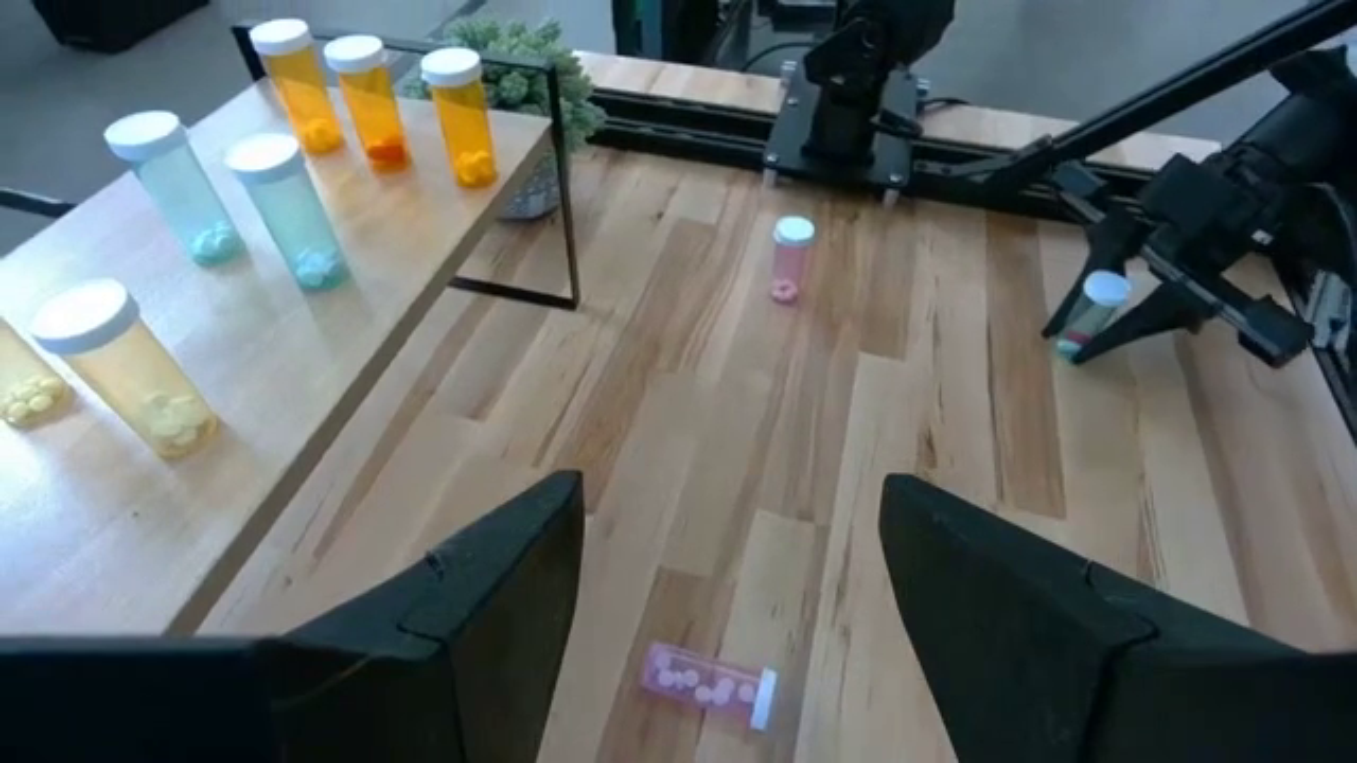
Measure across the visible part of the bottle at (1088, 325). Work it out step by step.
Actual size ≈ 6.5 cm
Edges: (1074, 357), (1115, 271)
Apparent size = √((1115 - 1074)² + (357 - 271)²) = 95 px
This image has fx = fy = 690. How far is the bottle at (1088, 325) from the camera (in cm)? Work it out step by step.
Distance = focal length · actual size / apparent size = 690 · 6.5 / 95 = 47.2 cm
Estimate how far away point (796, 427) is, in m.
0.438
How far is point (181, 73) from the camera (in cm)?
244.2
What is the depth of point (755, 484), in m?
0.411
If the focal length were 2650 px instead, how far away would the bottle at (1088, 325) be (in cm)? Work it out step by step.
Distance = focal length · actual size / apparent size = 2650 · 6.5 / 95 = 181.3 cm
